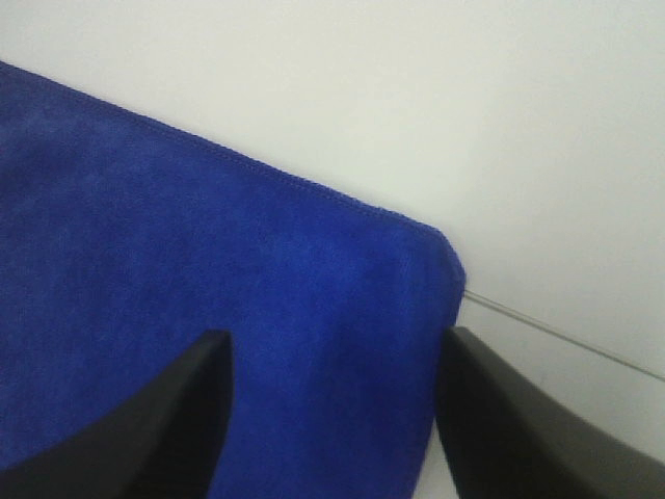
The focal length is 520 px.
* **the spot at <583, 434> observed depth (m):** 0.076
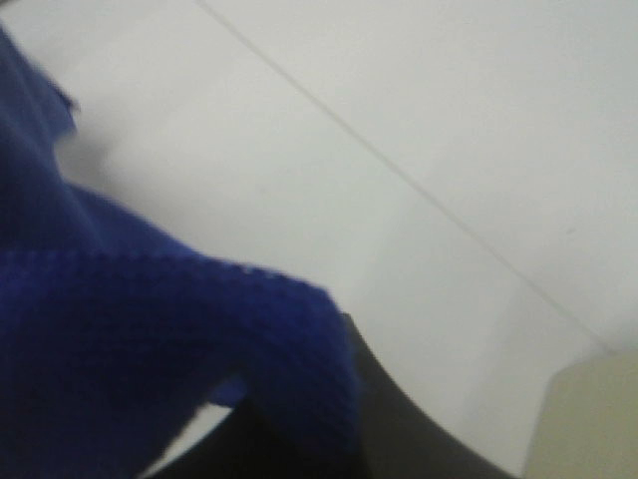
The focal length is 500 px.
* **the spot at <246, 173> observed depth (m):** 0.510
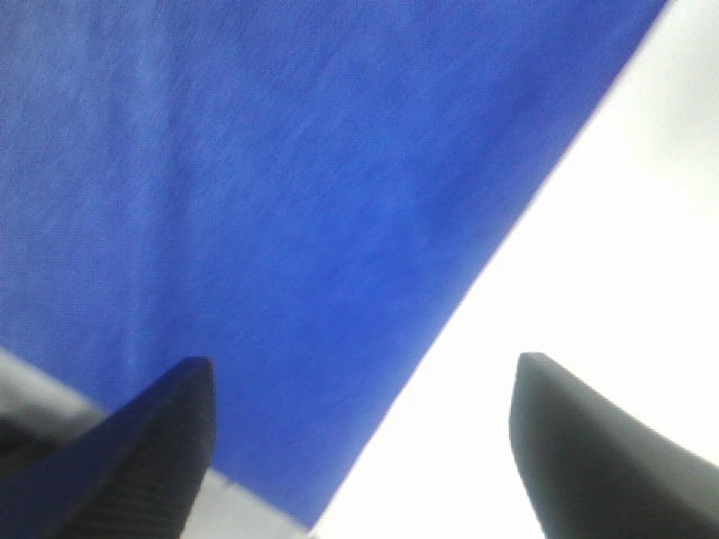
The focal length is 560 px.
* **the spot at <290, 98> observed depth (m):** 0.228
